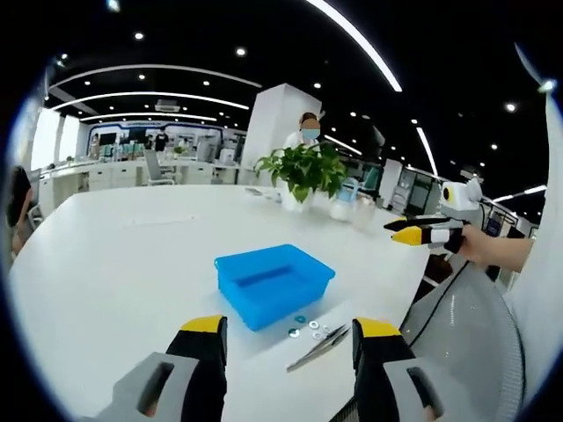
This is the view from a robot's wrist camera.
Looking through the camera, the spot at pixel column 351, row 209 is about 81.8 cm away.
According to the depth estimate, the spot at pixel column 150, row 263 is 28.2 cm from the camera.
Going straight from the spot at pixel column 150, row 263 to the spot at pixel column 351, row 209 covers 78.3 cm.
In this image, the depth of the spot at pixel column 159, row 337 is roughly 15.9 cm.
